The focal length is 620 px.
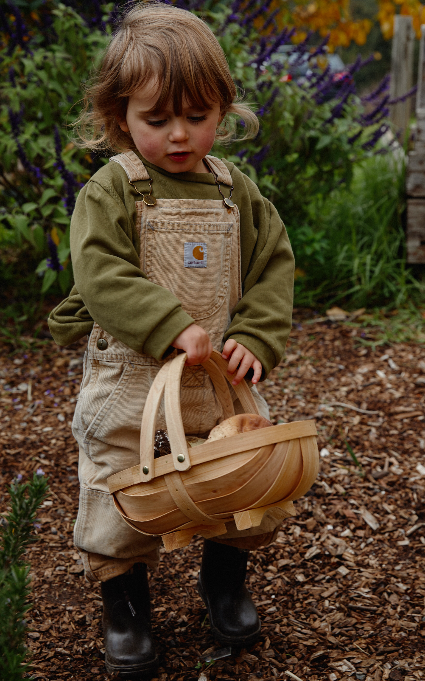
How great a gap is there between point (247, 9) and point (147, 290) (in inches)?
110

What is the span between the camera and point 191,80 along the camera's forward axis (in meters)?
1.41

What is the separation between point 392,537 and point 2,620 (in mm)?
1577

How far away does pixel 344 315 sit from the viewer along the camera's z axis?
146 inches

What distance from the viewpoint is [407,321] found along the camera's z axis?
364 cm

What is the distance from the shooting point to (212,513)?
1306 mm

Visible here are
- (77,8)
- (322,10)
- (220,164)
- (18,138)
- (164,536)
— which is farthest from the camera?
(322,10)

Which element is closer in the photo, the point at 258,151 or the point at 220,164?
the point at 220,164

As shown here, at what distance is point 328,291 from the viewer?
12.7ft

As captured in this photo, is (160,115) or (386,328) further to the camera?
(386,328)

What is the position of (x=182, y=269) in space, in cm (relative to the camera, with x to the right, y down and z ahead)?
(-8, -18, 154)

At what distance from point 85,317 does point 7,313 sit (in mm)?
1964

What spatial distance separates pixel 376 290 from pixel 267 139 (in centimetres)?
113

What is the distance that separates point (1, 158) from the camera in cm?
318

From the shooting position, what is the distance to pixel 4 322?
11.5ft

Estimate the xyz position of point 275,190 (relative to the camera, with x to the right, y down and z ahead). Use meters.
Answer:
(0.36, -0.84, 3.47)

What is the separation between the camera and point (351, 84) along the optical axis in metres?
3.86

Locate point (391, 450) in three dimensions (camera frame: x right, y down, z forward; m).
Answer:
(0.77, 0.47, 2.66)

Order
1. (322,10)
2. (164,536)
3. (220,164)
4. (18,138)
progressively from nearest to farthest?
(164,536) → (220,164) → (18,138) → (322,10)

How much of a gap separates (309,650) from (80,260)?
1.25m

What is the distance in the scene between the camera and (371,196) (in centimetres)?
411

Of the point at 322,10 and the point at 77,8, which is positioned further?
the point at 322,10

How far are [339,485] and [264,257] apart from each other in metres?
1.20
